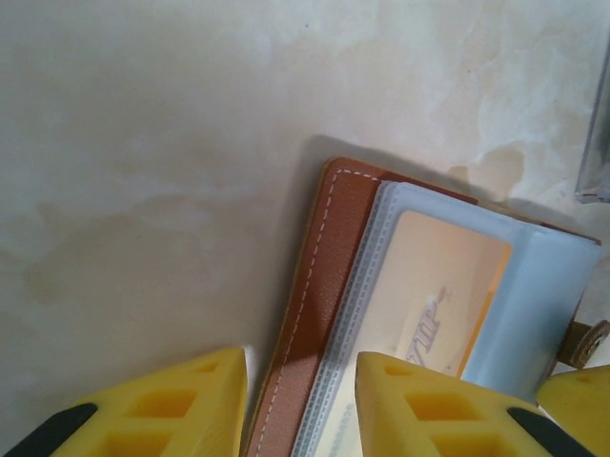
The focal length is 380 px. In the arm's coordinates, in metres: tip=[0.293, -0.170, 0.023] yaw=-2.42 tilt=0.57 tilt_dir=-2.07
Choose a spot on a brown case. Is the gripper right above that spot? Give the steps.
Brown case: pixel (350, 181)
Spot straight below the gripper: (295, 362)
Offset right in the image ≈ 0.013 m
Offset up in the image ≈ 0.045 m
Image right, in the arm's axes = (cos(yaw), sin(yaw)) = (cos(-2.42), sin(-2.42)) = (-0.751, -0.661)
Image up, in the arm's axes = (-sin(yaw), cos(yaw)) = (0.661, -0.751)
Move = offset right × image right + offset up × image up = 0.013 × (-0.751, -0.661) + 0.045 × (0.661, -0.751) = (0.020, -0.042) m
New position = tip + move = (0.293, -0.170) + (0.020, -0.042) = (0.313, -0.212) m
Length of the move = √(0.020² + (-0.042)²) = 0.047 m
Lined up (within 0.02 m)? 0.047 ≥ 0.02, so no
